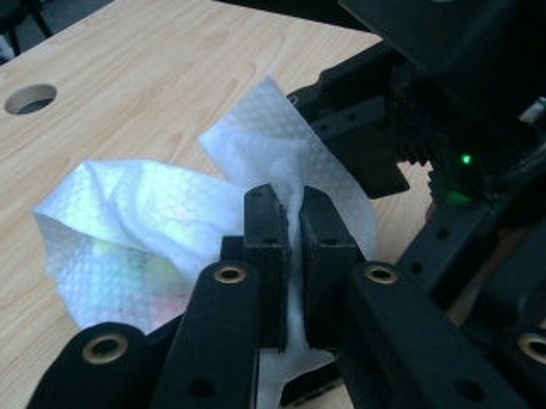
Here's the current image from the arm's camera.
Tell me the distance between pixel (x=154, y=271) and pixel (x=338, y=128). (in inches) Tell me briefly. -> Just about 3.6 in.
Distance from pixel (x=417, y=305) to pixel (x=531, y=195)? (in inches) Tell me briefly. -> About 1.4 in apart.
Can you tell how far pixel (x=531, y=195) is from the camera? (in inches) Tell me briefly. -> Close to 3.2 in.
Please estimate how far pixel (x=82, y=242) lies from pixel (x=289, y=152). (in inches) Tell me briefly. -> That's roughly 3.8 in.
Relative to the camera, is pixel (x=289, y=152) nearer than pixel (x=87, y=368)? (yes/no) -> no
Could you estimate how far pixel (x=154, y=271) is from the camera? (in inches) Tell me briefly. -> Its depth is about 5.7 in.
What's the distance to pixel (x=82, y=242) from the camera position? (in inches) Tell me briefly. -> About 6.0 in.
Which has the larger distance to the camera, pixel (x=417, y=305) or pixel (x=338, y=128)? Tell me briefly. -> Pixel (x=338, y=128) is further away.
